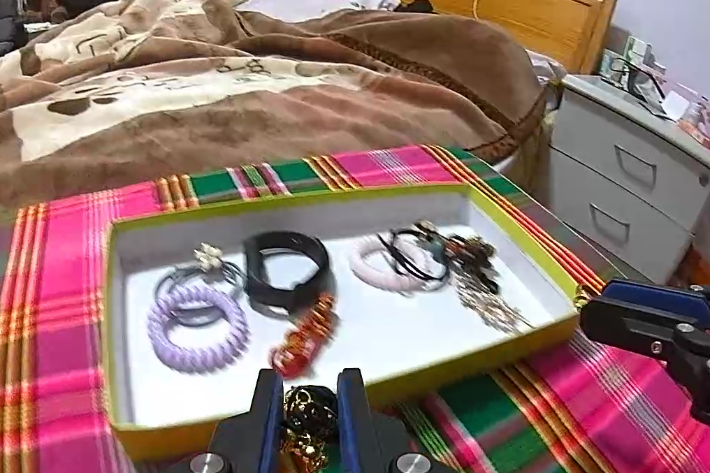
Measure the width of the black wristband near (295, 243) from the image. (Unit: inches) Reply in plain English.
Best guess: 1.9 inches.
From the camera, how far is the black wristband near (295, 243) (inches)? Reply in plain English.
11.4 inches from the camera.
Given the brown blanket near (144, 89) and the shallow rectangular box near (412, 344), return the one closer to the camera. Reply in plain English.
Looks like the shallow rectangular box.
